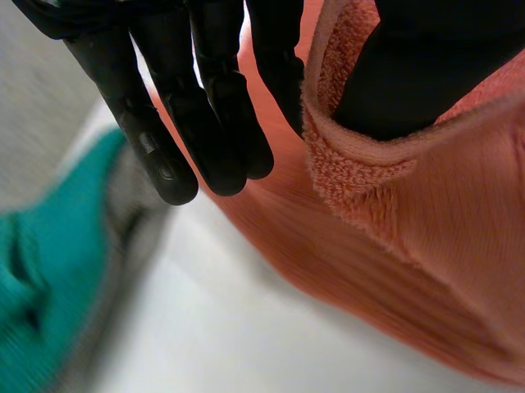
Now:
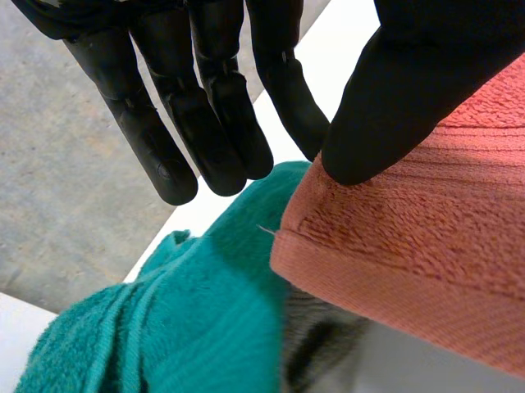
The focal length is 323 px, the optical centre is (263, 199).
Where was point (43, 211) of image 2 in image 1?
out of view
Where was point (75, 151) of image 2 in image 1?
out of view
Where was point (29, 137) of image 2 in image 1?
out of view
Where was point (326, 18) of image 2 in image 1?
out of view
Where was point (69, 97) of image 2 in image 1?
out of view
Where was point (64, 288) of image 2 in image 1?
out of view
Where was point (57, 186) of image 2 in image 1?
out of view
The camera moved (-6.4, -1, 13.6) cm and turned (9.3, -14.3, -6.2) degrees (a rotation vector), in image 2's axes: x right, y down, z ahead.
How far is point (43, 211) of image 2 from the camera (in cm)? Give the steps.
Same point in image 1: out of view, so can't triangulate
Depth by eye ≈ 47.4 cm
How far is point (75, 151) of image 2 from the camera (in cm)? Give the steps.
Same point in image 1: out of view, so can't triangulate
Depth by eye ≈ 47.6 cm
